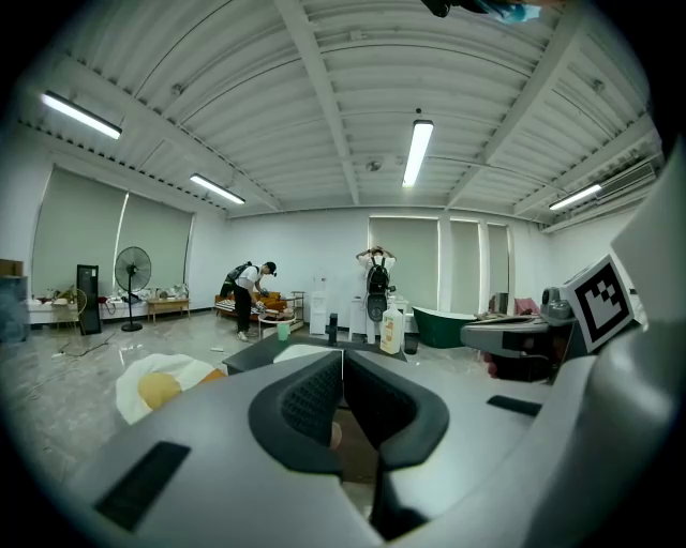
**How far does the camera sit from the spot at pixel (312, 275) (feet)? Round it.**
12 ft

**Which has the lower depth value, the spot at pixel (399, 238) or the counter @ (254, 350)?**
The counter @ (254, 350)

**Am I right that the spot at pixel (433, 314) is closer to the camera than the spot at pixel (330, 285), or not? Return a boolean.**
True

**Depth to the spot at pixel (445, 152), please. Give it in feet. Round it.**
6 ft

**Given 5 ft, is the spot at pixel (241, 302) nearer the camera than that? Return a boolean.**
False

